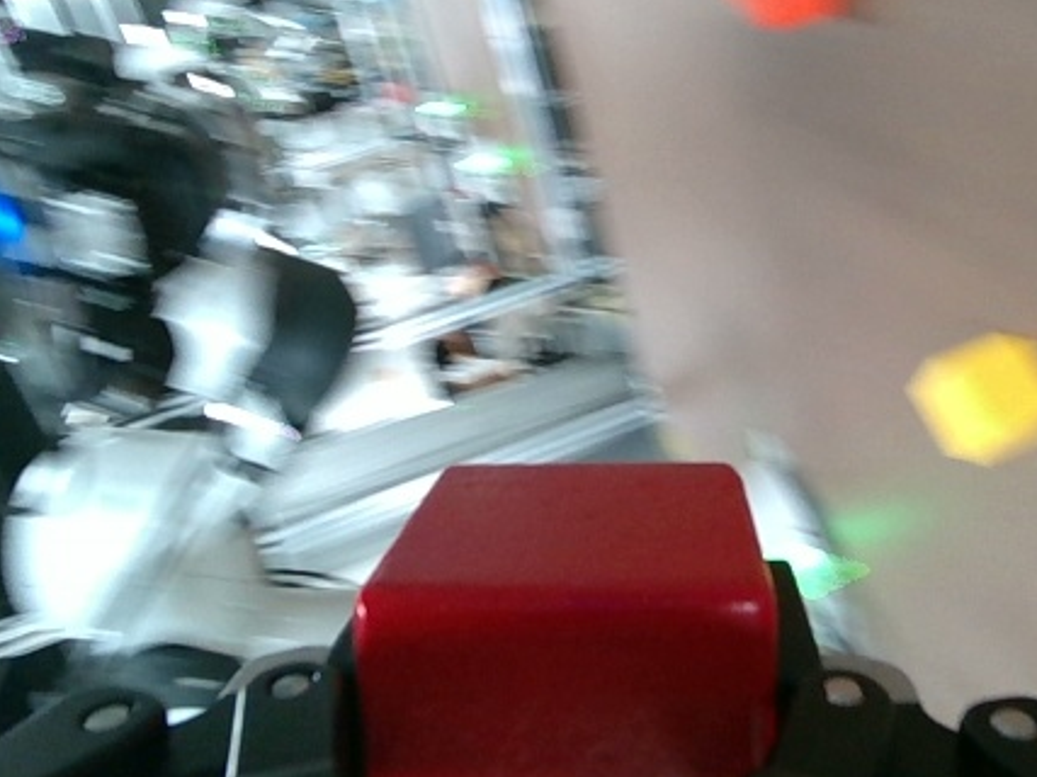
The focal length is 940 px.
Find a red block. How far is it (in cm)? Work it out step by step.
Pixel: (564, 632)
Edge pixels: (358, 651), (775, 651)
Size in pixels = 775 - 358 = 417 px
Physical size ~ 5.2 cm
Distance = focal length * physical size / size in pixels = 940 * 5.2 / 417 = 11.7 cm
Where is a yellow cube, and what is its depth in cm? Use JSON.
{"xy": [989, 396], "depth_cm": 52.3}
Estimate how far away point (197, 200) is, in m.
0.39
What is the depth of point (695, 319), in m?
1.24
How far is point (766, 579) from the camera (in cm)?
12.4
